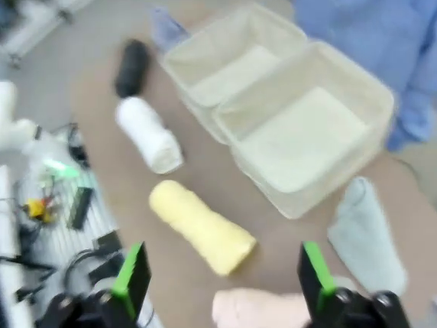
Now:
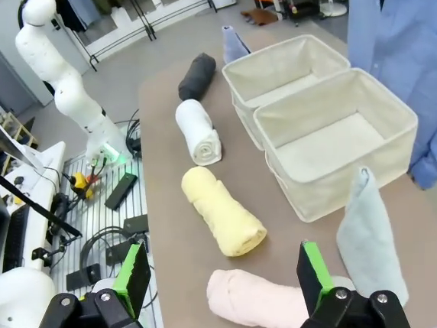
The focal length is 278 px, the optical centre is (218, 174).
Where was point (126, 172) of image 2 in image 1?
[78, 186]
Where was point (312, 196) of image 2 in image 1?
[299, 199]
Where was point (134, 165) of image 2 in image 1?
[85, 176]
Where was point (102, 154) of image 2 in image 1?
[48, 172]
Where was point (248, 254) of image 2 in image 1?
[241, 266]
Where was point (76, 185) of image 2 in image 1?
[32, 214]
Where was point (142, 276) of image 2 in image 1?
on the gripper
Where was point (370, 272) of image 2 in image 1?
[370, 265]
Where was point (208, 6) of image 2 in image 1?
out of view
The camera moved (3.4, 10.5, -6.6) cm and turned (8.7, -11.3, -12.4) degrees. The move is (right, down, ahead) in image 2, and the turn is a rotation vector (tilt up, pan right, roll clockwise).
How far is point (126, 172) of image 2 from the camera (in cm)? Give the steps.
Same point in image 1: (78, 186)
Lens distortion: too large to triangulate
Depth by eye ≈ 101.2 cm
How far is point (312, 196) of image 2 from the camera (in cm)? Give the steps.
Same point in image 1: (299, 199)
Lens distortion: too large to triangulate
Depth by eye ≈ 46.8 cm
